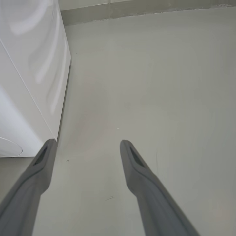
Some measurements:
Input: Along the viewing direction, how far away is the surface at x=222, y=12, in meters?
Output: 0.807 m
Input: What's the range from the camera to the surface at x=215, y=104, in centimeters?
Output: 47.4 cm
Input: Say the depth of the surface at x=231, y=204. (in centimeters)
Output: 33.0 cm
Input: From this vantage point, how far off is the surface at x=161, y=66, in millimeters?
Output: 576 mm
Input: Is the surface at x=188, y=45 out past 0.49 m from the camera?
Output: yes
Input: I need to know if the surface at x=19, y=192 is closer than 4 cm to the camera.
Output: no
